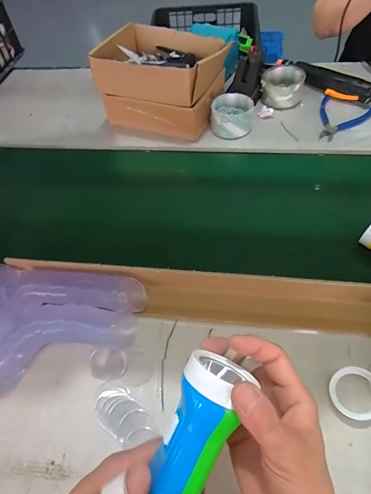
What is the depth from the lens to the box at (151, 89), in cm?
68.9
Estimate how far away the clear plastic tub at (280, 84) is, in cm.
70.7
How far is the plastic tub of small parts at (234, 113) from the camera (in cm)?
66.2
